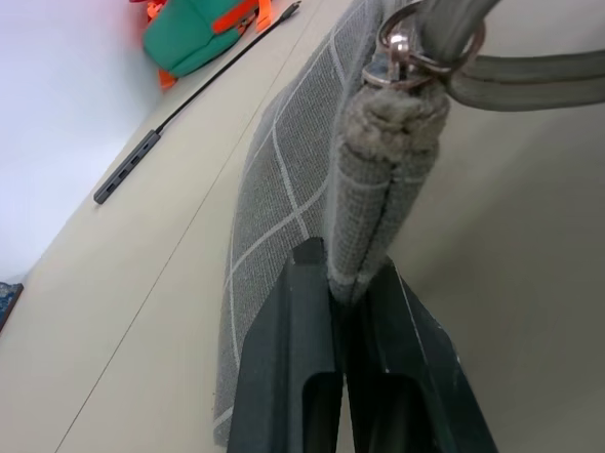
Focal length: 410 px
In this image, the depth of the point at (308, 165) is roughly 0.113m.
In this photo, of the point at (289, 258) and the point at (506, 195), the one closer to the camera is the point at (289, 258).
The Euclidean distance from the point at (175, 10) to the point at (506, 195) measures 0.526m.
